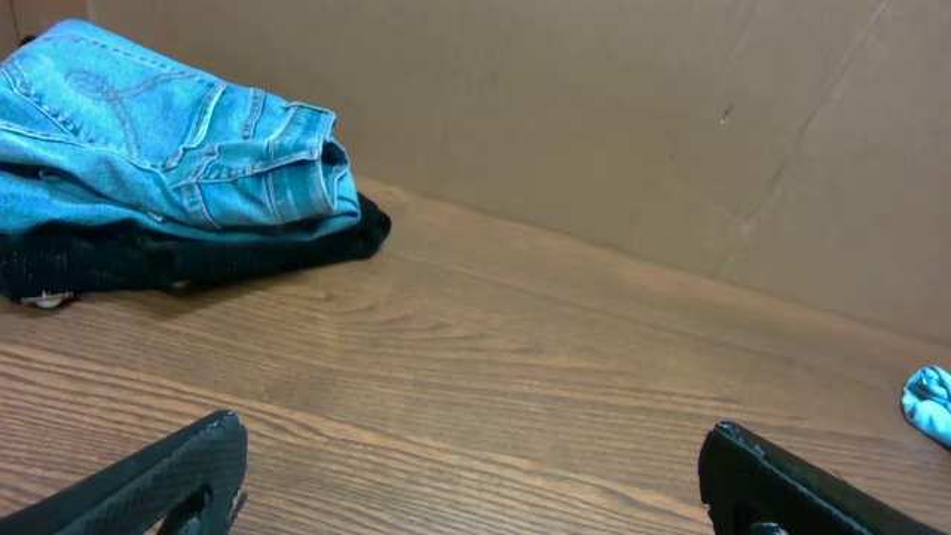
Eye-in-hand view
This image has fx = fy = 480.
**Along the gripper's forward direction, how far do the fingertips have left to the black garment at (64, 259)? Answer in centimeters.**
19.4 cm

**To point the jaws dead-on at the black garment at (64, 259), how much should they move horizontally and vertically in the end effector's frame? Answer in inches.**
left by 10.0 in, down by 2.0 in

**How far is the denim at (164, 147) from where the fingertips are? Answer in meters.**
0.402 m

